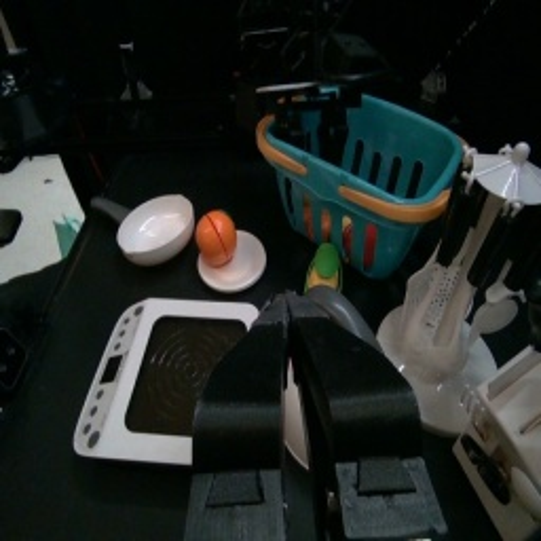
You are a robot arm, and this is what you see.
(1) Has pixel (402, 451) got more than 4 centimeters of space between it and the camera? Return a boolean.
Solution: true
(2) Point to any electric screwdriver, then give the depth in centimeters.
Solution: This photo doesn't show any electric screwdriver.
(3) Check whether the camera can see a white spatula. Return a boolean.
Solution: true
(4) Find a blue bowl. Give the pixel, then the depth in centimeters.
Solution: I can't answer that: there isn't a blue bowl in the photo.
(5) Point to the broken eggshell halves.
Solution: I can't find the broken eggshell halves in this picture.
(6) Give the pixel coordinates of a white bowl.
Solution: (157, 227)
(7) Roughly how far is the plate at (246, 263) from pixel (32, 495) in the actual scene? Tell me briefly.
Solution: Roughly 33.9 centimeters in a straight line.
